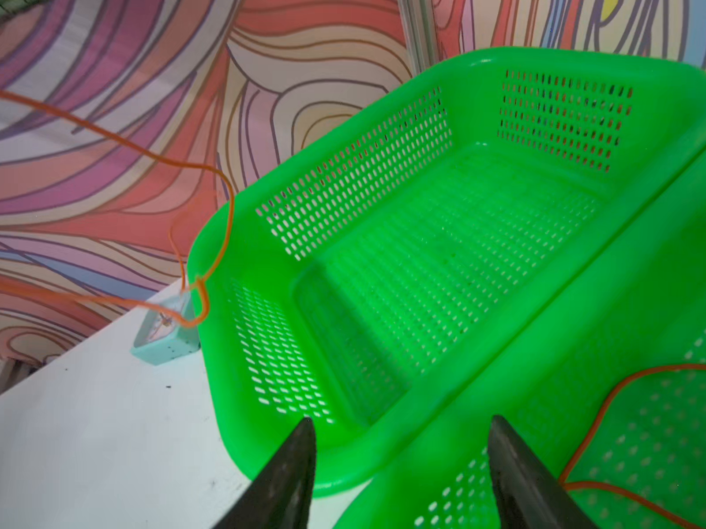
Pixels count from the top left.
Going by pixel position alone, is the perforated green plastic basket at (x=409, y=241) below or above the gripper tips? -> above
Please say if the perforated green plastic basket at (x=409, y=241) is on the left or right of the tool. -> right
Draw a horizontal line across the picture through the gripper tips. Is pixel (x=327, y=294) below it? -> no
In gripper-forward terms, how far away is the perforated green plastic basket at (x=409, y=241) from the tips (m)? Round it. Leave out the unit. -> 0.23
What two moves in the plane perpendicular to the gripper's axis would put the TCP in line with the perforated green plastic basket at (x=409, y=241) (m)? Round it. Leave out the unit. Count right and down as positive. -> (0.02, 0.04)
